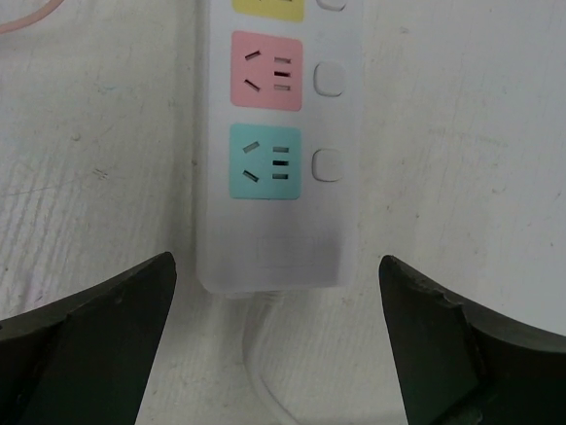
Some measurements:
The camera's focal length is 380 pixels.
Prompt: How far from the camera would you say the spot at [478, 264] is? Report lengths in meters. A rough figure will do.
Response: 0.25 m

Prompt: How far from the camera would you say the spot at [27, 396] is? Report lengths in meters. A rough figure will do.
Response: 0.07 m

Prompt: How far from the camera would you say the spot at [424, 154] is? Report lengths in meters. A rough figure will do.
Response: 0.24 m

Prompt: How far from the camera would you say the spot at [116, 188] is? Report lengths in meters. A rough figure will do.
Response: 0.19 m

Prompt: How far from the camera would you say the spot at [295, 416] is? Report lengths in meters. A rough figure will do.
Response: 0.22 m

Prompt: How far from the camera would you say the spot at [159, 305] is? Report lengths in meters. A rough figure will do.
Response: 0.13 m

